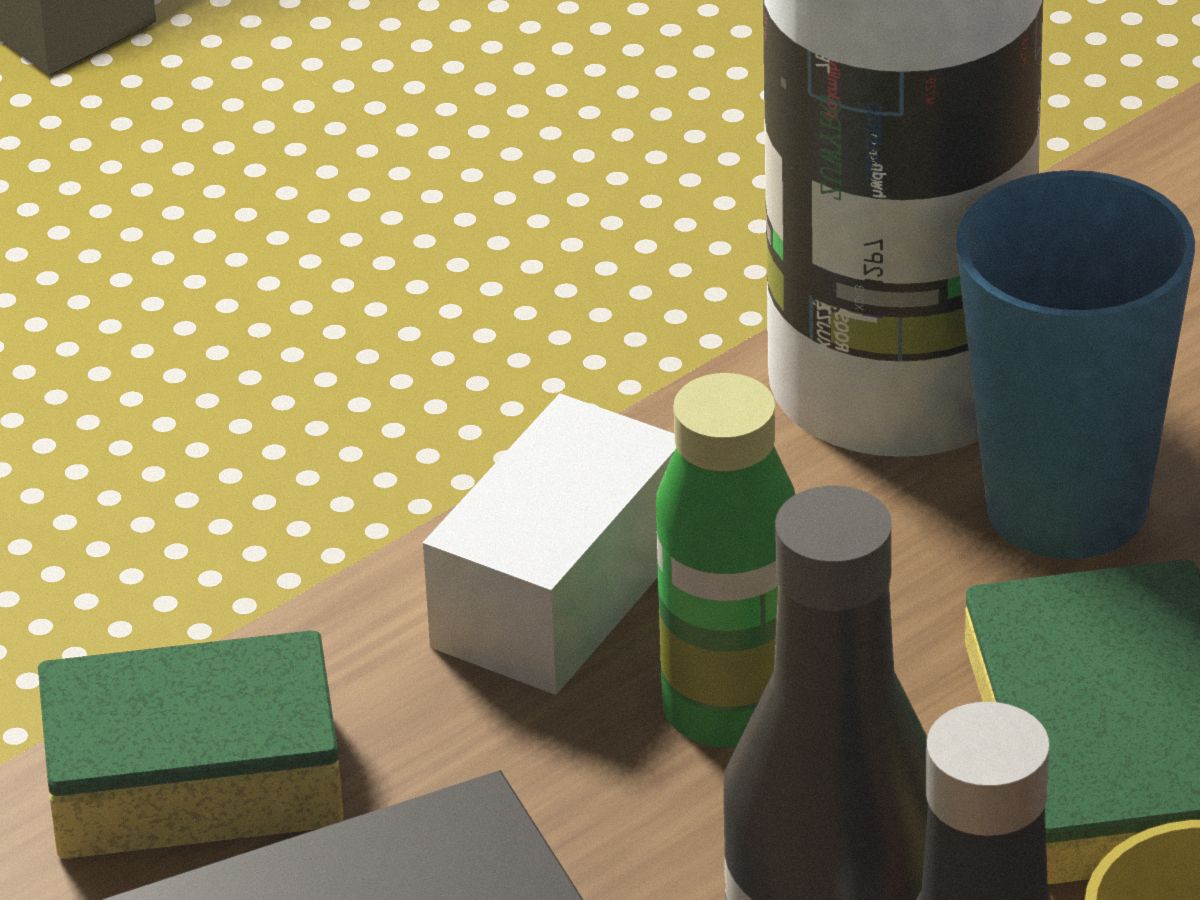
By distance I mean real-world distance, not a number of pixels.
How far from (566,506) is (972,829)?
15.15 inches

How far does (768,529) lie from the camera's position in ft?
5.40

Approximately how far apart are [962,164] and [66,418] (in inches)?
47.26

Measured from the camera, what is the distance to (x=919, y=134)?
1.72 metres

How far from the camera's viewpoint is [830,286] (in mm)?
1764

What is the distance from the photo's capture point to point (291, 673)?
1.68 meters

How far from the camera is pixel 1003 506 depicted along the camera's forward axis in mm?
1756

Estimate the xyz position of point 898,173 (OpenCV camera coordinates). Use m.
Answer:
(0.093, -0.087, 1.726)

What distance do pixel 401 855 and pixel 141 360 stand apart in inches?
51.76

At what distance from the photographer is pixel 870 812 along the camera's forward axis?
1455 mm

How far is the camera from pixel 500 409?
2.85m

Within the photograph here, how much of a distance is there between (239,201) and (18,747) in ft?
1.45

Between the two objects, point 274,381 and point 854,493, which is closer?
point 854,493

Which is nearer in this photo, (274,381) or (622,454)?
(622,454)

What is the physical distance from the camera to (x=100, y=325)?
291.9 cm

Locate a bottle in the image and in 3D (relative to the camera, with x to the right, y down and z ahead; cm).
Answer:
(719, 556), at (3.6, 3.2, 164.6)

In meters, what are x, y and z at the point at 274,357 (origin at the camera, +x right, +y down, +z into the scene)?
(-0.171, -0.049, 2.894)

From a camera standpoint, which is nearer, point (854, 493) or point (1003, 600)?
point (854, 493)

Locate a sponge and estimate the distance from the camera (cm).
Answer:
(1099, 696), 167.3 cm
